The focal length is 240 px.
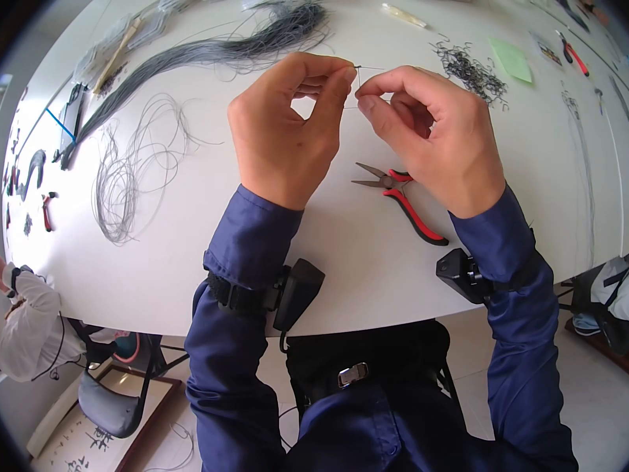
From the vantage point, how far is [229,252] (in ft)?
0.552

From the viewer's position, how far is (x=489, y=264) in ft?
0.524

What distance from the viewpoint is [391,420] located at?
20.4cm

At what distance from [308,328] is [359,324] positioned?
5.6 centimetres

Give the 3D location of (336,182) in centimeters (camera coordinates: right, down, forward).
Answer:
(2.1, -5.2, 22.8)

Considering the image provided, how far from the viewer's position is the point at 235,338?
196 millimetres

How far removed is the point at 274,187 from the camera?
5.93 inches

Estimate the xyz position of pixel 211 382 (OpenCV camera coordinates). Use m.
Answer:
(-0.105, 0.142, 0.191)

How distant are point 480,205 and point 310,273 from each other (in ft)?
0.481

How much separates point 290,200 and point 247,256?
0.164 ft

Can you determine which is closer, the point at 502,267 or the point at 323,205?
the point at 502,267

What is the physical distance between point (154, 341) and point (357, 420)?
81.7 cm

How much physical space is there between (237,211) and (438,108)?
0.149m

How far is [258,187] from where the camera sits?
0.154m

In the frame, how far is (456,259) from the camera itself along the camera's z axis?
0.197 m

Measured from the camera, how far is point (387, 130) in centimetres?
14.5

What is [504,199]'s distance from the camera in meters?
0.131

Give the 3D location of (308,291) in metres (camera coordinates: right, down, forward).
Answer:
(-0.005, 0.047, 0.203)

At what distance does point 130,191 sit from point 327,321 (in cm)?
30.5
